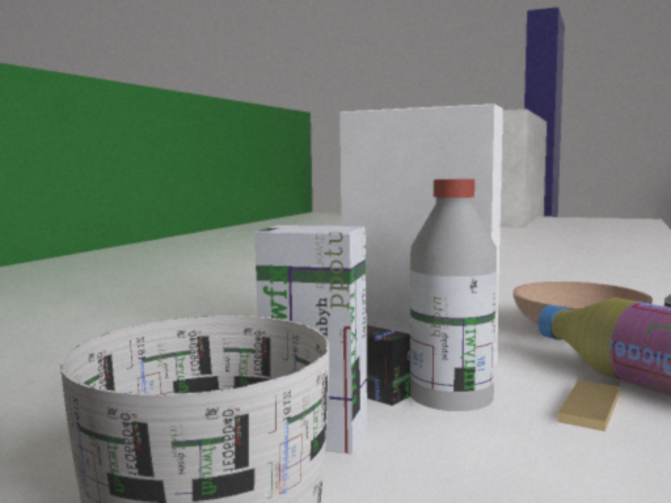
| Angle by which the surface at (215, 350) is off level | 87° |
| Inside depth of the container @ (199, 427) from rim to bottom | 8.2 cm |
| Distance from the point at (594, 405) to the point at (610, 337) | 7.0 cm |
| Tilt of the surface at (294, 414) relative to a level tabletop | 87° |
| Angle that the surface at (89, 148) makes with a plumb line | 0° |
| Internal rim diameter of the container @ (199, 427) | 12.9 cm |
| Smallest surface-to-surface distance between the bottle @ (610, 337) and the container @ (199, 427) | 26.0 cm |
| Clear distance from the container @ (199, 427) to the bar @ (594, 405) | 18.0 cm |
